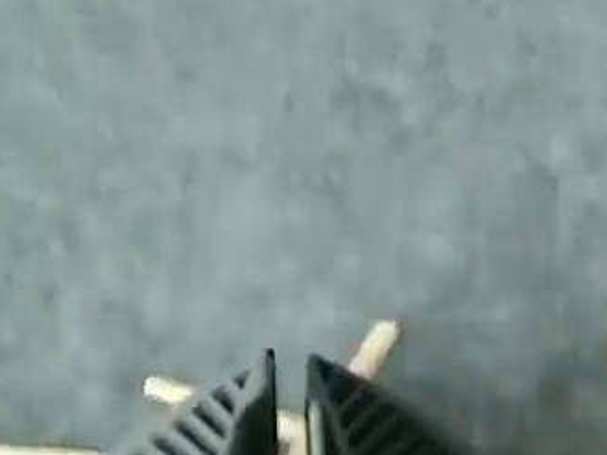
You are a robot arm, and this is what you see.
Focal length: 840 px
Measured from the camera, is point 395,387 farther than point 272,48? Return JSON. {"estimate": false}
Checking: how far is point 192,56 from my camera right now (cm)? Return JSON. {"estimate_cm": 21.2}
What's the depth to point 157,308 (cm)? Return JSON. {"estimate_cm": 18.6}
